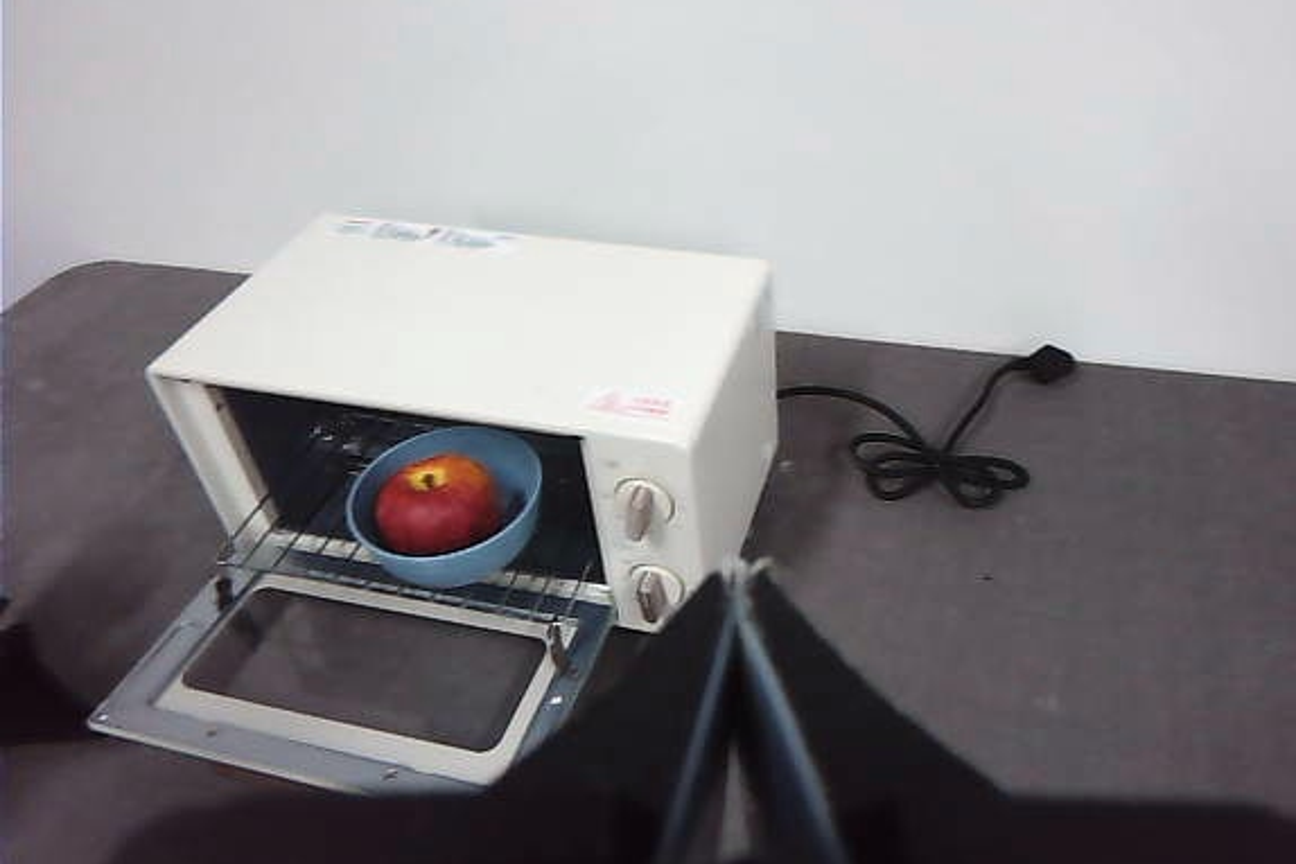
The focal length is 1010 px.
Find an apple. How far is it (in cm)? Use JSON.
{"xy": [439, 506], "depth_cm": 61.3}
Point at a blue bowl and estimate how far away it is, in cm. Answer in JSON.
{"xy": [509, 459], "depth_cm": 64.3}
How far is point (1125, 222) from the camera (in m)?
0.858
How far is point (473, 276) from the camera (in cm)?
70.0
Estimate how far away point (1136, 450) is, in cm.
85.5
